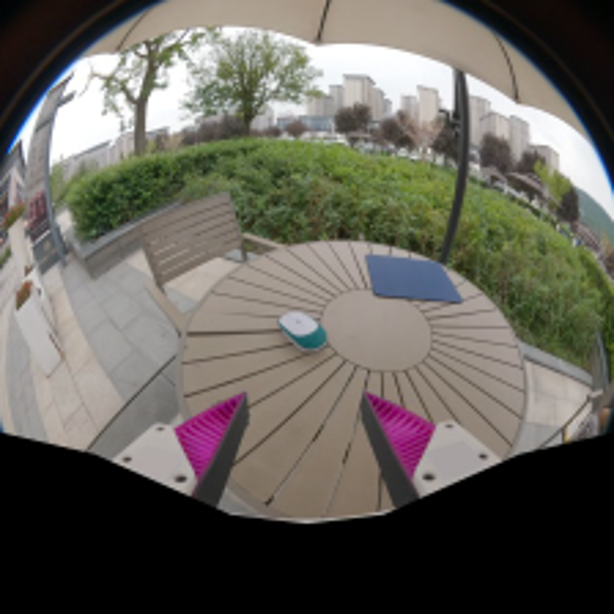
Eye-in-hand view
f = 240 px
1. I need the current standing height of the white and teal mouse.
1.2 in.
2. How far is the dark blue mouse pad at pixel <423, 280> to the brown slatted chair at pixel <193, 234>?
35.1 in.
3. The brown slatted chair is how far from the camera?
35.8 in.
